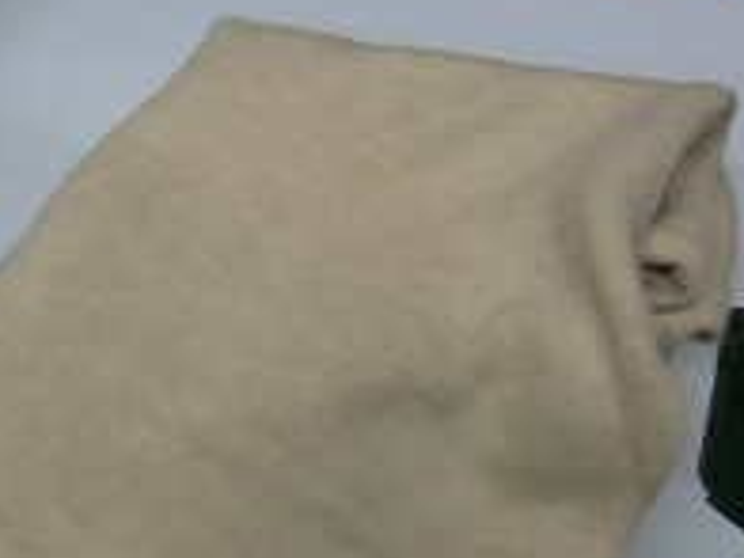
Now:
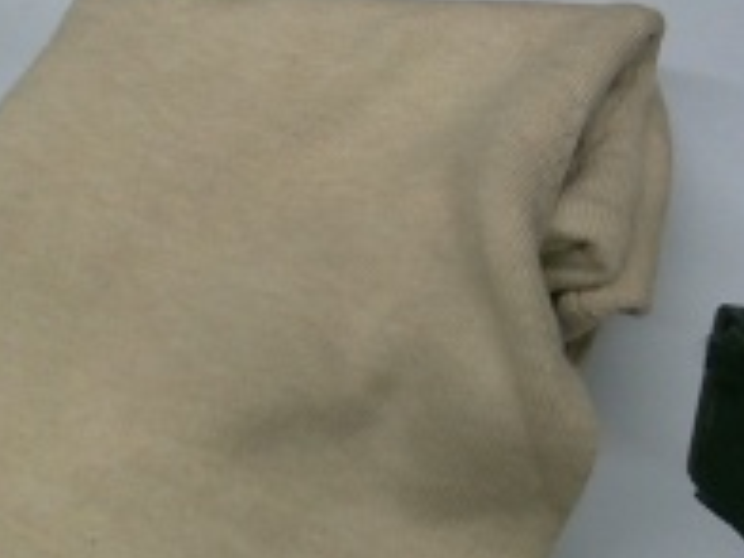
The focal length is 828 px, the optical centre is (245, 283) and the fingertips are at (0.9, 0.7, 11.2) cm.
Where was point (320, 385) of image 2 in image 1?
[427, 367]
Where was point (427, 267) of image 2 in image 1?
[528, 276]
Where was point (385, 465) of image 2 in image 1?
[480, 446]
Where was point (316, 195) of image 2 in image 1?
[424, 213]
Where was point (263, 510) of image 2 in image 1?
[366, 476]
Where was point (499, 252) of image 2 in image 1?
[603, 257]
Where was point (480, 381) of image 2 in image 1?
[579, 369]
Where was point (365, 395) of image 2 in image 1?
[467, 379]
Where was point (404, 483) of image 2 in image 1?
[498, 464]
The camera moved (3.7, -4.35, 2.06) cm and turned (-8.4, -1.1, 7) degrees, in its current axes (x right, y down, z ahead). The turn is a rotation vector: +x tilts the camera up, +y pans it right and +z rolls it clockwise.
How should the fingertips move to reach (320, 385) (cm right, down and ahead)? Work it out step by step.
Match in image 1: (427, 367)
Lens distortion: small
With the camera's turn undone = (427, 367) rotated by (8.4, 1.1, -7) degrees = (445, 222)
Parallax in y = 222 - 385 = -163 px
Pixels from centre = 222 - 283 = -61 px
Depth = (focal length × move down - pixels from centre × move ahead) / parallax = (828 × (-4.35) - (-61) × 2.06) / (-163) = (-3601.8 - (-125.66)) / (-163) = -3476.14 / (-163) = 21.3 cm
Right of the camera = (x - centre x) × depth / focal length = (320 - 245) × 21.3 / 828 = 1.9 cm
Down from the camera = (y - centre y) × depth / focal length = (385 - 283) × 21.3 / 828 = 2.6 cm
From the fingertips = (right, down, depth) - fingertips = (1.9, 2.6, 21.3) - (0.9, 0.7, 11.2) = (1.0, 1.9, 10.1) cm
Is that point where the fingertips would close? no
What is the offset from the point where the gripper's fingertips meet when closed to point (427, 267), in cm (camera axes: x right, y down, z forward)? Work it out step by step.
Match in image 1: (528, 276)
Lens distortion: small
With the camera's turn undone = (528, 276) rotated by (8.4, 1.1, -7) degrees = (540, 117)
Parallax in y = 117 - 267 = -150 px
Pixels from centre = 117 - 283 = -166 px
Depth = (focal length × move down - pixels from centre × move ahead) / parallax = (828 × (-4.35) - (-166) × 2.06) / (-150) = (-3601.8 - (-341.96)) / (-150) = -3259.84 / (-150) = 21.7 cm
Right of the camera = (x - centre x) × depth / focal length = (427 - 245) × 21.7 / 828 = 4.8 cm
Down from the camera = (y - centre y) × depth / focal length = (267 - 283) × 21.7 / 828 = -0.4 cm
From the fingertips = (right, down, depth) - fingertips = (4.8, -0.4, 21.7) - (0.9, 0.7, 11.2) = (3.9, -1.1, 10.5) cm
Is that point where the fingertips would close? no
